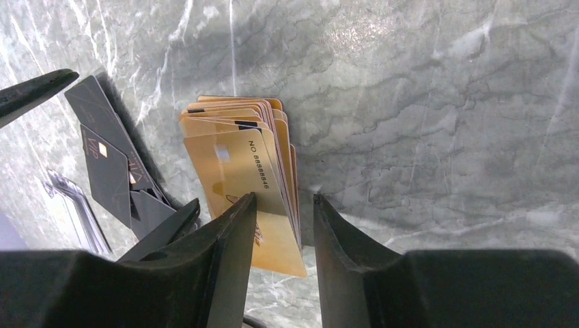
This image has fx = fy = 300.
Find the depth of the point at [240, 46]. Answer: 134 mm
Looking at this photo, what's the depth of the point at [85, 212]? Answer: 328 mm
I wonder if the point at [188, 199] is further away from the camera than the point at [343, 136]. True or false? Answer: true
What is the Euclidean distance between the point at [182, 24] and the point at [85, 212]? Answer: 285 mm
Which has the larger depth value, the point at [182, 24] or the point at [210, 253]? Answer: the point at [182, 24]
More than 200 mm between the camera and the point at [68, 178]? True or false? Answer: true
